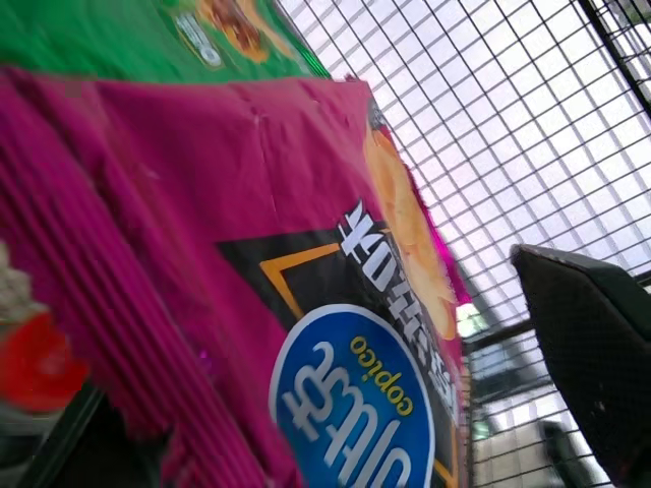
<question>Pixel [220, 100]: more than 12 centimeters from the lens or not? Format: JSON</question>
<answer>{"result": false}</answer>
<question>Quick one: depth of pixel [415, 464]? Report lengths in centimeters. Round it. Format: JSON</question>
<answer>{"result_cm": 9}</answer>
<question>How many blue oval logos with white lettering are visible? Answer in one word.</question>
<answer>One</answer>
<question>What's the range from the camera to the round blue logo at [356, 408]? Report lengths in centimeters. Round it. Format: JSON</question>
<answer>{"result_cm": 9}</answer>
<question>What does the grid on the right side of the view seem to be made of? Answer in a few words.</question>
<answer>Thin dark metal wire</answer>
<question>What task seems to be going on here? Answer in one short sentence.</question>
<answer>The gripper seems to be reaching for packaged snacks near a wire mesh.</answer>
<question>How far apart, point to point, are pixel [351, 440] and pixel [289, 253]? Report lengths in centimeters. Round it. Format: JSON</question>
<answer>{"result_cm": 4}</answer>
